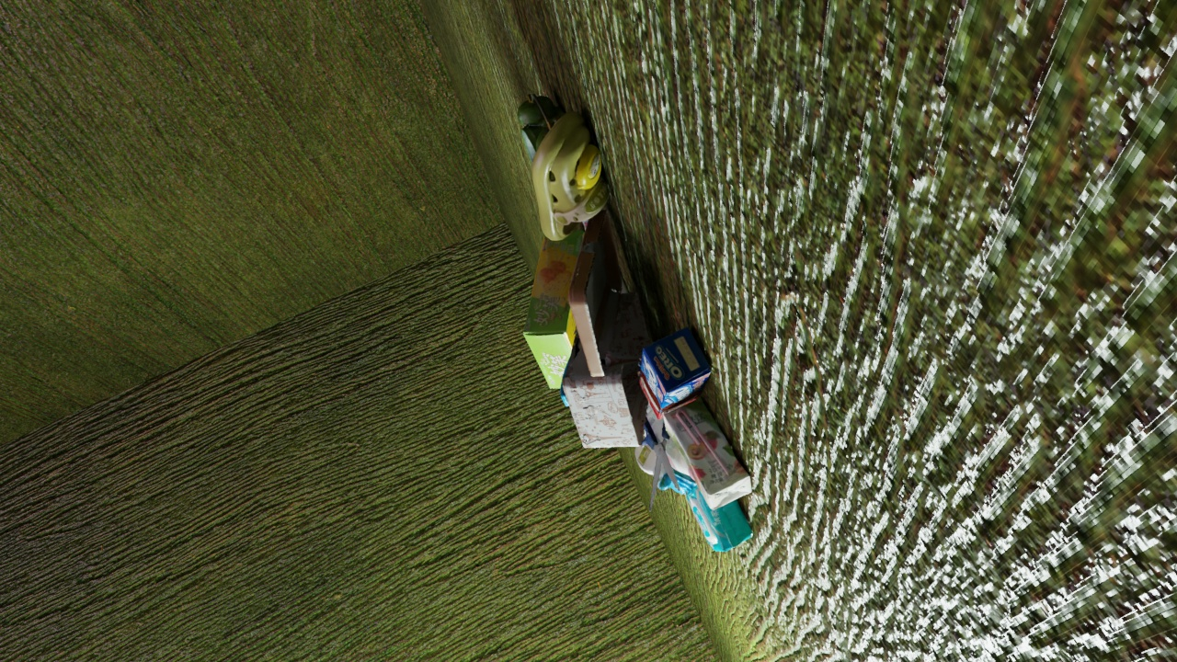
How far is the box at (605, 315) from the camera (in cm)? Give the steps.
Edges: (606, 212), (589, 448)
Real size ≈ 29.7 cm
Size in the image = √((606 - 589)² + (448 - 212)²) = 237 px
Focal length ≈ 840 px
Depth = focal length × real size / size in the image = 840 × 29.7 / 237 = 105.3 cm
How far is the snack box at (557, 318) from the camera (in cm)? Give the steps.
Edges: (572, 231), (558, 390)
Real size ≈ 25.5 cm
Size in the image = √((572 - 558)² + (390 - 231)²) = 160 px
Depth = focal length × real size / size in the image = 840 × 25.5 / 160 = 133.9 cm
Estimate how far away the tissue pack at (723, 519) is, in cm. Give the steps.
Edges: (695, 486), (727, 551)
Real size ≈ 9.5 cm
Size in the image = √((727 - 695)² + (551 - 486)²) = 72 px
Depth = focal length × real size / size in the image = 840 × 9.5 / 72 = 110.8 cm
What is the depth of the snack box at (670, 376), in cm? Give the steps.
Edges: (645, 392), (708, 359)
Real size ≈ 8.0 cm
Size in the image = √((708 - 645)² + (392 - 359)²) = 71 px
Depth = focal length × real size / size in the image = 840 × 8.0 / 71 = 94.6 cm
